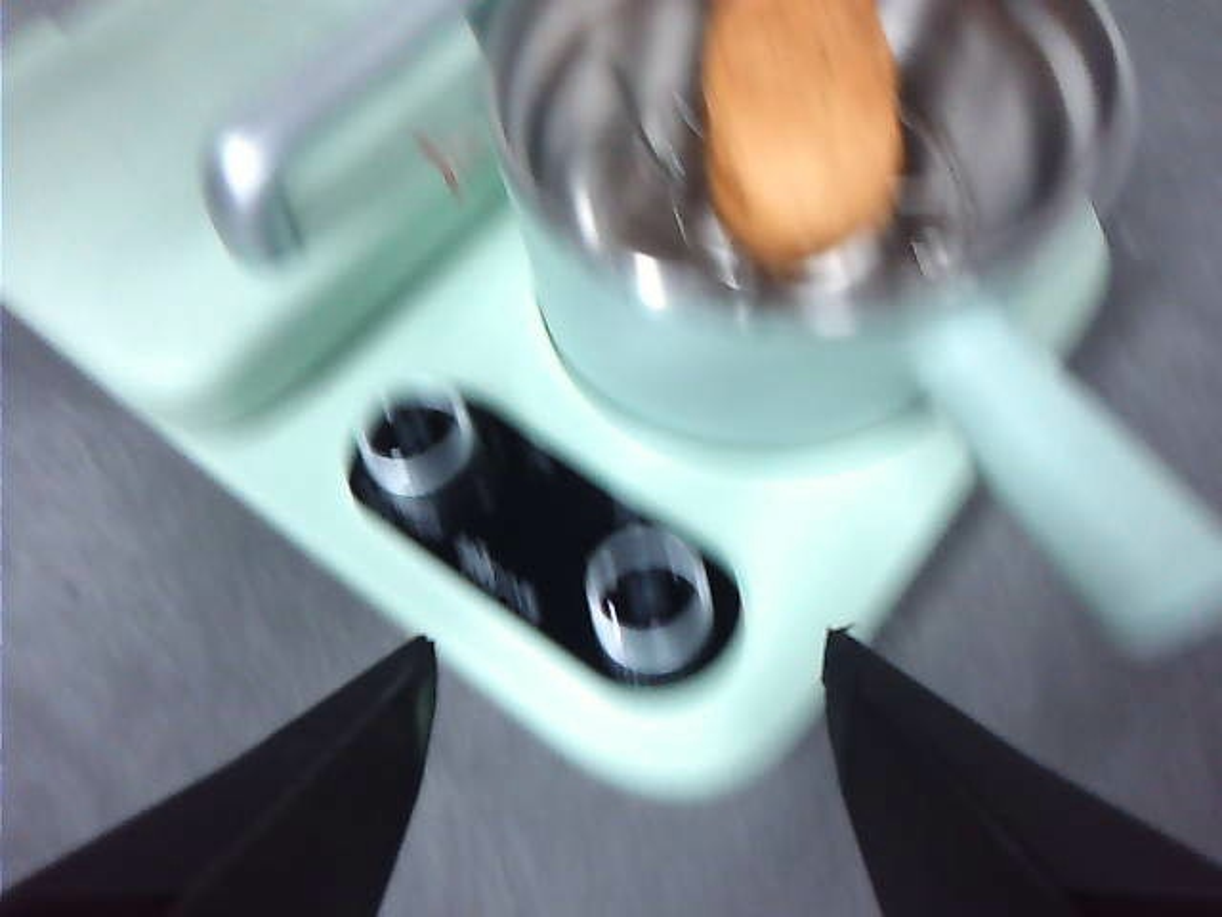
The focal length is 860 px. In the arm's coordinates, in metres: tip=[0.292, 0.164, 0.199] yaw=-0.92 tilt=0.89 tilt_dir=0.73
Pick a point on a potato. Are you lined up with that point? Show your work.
Potato: pixel (804, 117)
Going straight down, the gripper lands at: (669, 790)
Offset right in the picture ≈ 0.039 m
Offset up in the picture ≈ 0.142 m
Picture right, in the arm's axes = (cos(yaw), sin(yaw)) = (cos(-0.92), sin(-0.92)) = (0.606, -0.796)
Picture up, in the arm's axes = (-sin(yaw), cos(yaw)) = (0.796, 0.606)
Move = offset right × picture right + offset up × picture up = 0.039 × (0.606, -0.796) + 0.142 × (0.796, 0.606) = (0.137, 0.055) m
New position = tip + move = (0.292, 0.164) + (0.137, 0.055) = (0.429, 0.219) m
Distance to move = √(0.137² + 0.055²) = 0.148 m
Lined up (within 0.02 m)? 0.148 ≥ 0.02, so no
